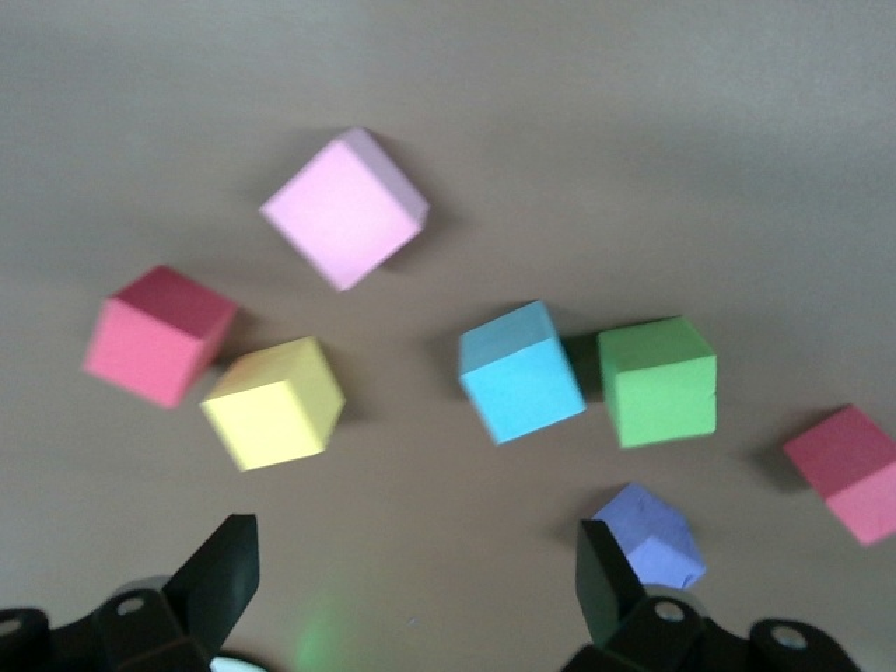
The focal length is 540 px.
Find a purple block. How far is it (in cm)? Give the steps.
Position in the image: (350, 209)
Opposite edges: (307, 164), (388, 256)
Size in the image = √((388 - 307)² + (256 - 164)²) = 123 px
True size ≈ 6.5 cm
Depth = focal length × true size / size in the image = 540 × 6.5 / 123 = 28.5 cm
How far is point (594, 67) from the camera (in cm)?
31.4
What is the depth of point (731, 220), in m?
0.351
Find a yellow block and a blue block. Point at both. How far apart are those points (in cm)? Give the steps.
Yellow block: pixel (275, 405), depth ≈ 35.2 cm
Blue block: pixel (518, 378), depth ≈ 34.3 cm
Offset in the image plane ≈ 15.8 cm
Depth offset = 35.2 - 34.3 = 0.9 cm
Distance = √(offset in the image plane² + depth offset²) = √(15.8² + 0.9²) = 15.8 cm
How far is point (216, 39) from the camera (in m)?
0.313
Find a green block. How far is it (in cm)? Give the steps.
Position in the image: (658, 364)
Opposite edges: (651, 323), (671, 439)
Size in the image = √((671 - 651)² + (439 - 323)²) = 118 px
True size ≈ 8.1 cm
Depth = focal length × true size / size in the image = 540 × 8.1 / 118 = 37.1 cm
